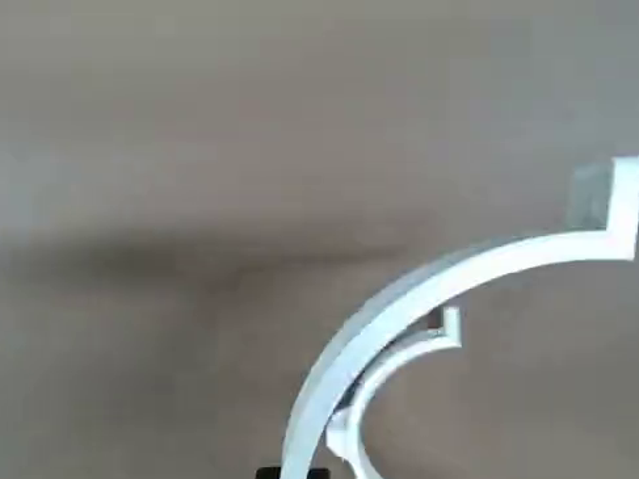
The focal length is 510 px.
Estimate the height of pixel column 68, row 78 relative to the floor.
Its height is 0.0 centimeters.
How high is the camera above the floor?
The camera is at 27.9 centimeters.
